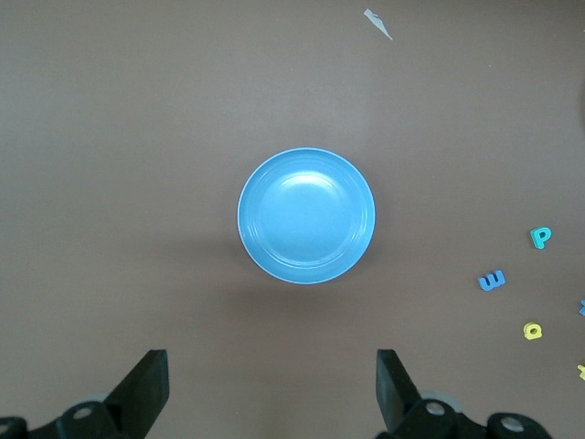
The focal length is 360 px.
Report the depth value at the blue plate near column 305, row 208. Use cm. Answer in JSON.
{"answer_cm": 52.4}
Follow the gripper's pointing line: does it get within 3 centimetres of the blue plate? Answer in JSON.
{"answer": false}
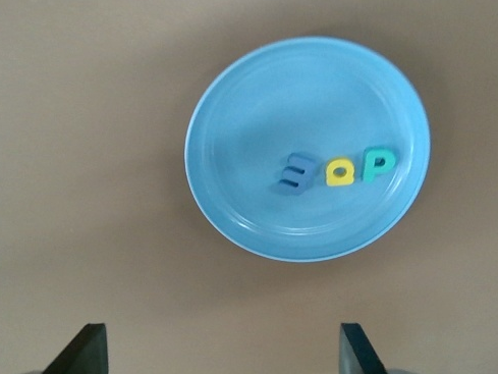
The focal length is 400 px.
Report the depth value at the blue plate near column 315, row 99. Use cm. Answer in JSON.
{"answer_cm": 31.6}
